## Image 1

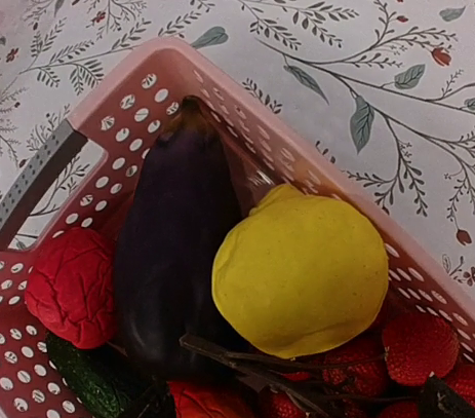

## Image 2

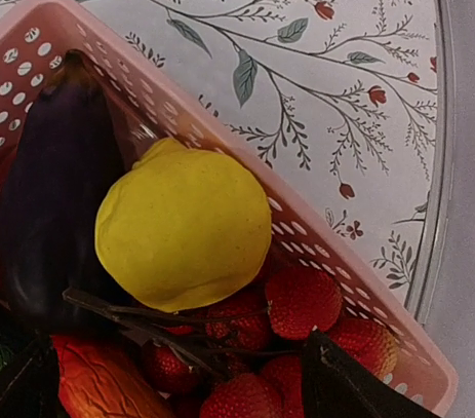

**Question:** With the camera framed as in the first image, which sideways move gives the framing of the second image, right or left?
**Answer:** right

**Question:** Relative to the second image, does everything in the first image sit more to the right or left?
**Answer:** right

